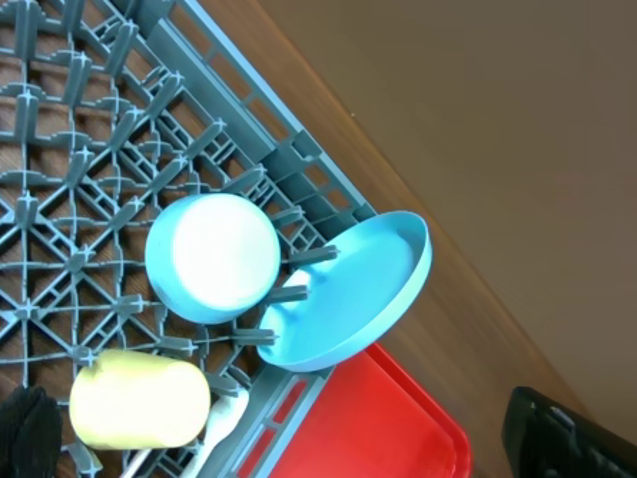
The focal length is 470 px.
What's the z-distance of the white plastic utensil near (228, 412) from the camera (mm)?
Around 412 mm.
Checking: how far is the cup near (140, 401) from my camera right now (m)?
0.303 m, roughly.
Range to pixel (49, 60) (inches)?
Pixel (49, 60) sits about 15.7 in away.
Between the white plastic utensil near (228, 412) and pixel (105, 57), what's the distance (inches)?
My estimate is 13.9 in.
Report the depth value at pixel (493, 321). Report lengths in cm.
70.4 cm.
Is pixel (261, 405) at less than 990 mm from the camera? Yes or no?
Yes
